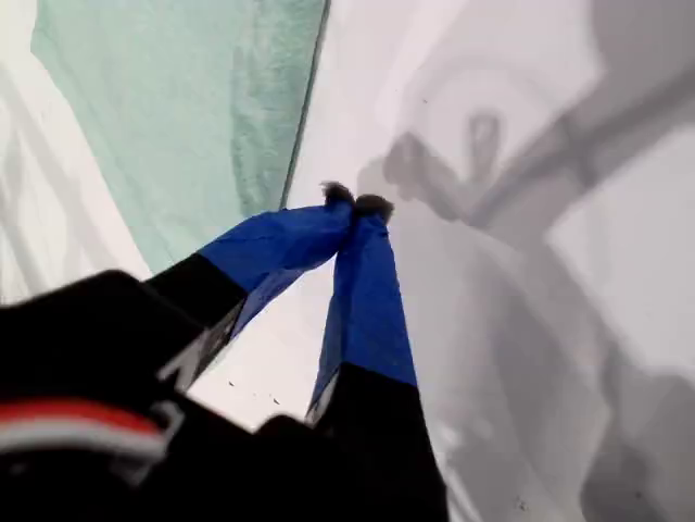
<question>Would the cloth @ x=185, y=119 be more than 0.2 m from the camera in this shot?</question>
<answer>yes</answer>
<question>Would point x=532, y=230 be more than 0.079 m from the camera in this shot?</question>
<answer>yes</answer>
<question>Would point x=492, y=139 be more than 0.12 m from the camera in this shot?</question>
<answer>yes</answer>
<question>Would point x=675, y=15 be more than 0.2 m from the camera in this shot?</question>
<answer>no</answer>
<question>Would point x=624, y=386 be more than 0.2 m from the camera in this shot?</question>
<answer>no</answer>
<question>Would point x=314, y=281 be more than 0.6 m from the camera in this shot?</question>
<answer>no</answer>
